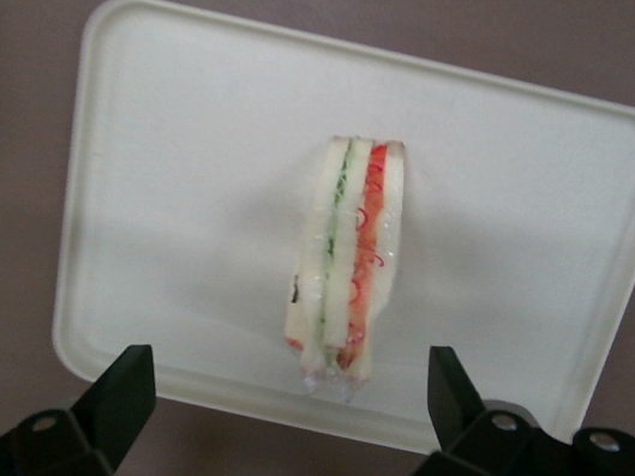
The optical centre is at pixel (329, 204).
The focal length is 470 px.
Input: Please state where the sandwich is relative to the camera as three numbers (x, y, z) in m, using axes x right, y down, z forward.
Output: (0.008, 0.035, 0.239)
